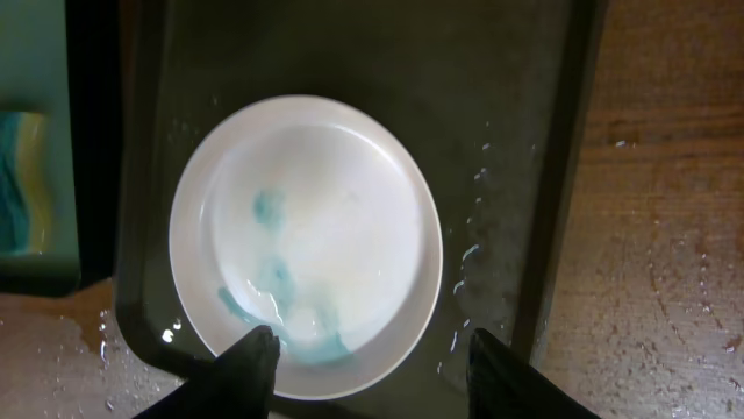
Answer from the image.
Input: Is your hand currently to the left of the sponge at column 24, row 191? (Y/N)
Output: N.
Input: Which way, left or right, should the sponge at column 24, row 191 be dragged across the image to reach the tray at column 469, row 70?
Output: Right.
Input: In the image, going from the sponge at column 24, row 191 to the tray at column 469, row 70, is the direction up or down?
Output: Up.
Input: Would the fingertips stop short of the sponge at column 24, row 191 with the gripper advancing 300mm? (Y/N)
Output: N.
